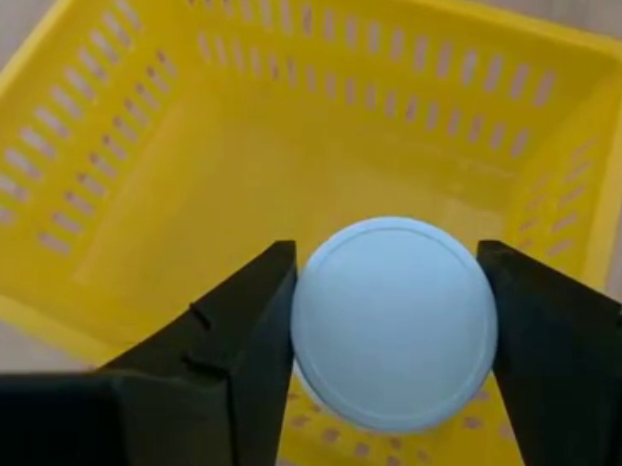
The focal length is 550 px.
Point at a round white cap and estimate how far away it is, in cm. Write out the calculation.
Location: (394, 319)
Endpoints: (394, 217), (394, 431)
Apparent span = 431 - 217 = 214 px
Real span ≈ 3.6 cm
Depth = focal length · real span / apparent span = 550 · 3.6 / 214 = 9.3 cm
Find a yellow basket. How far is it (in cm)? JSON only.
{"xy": [248, 97], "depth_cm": 20.1}
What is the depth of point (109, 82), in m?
0.170
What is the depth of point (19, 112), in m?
0.143
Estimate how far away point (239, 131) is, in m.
0.196
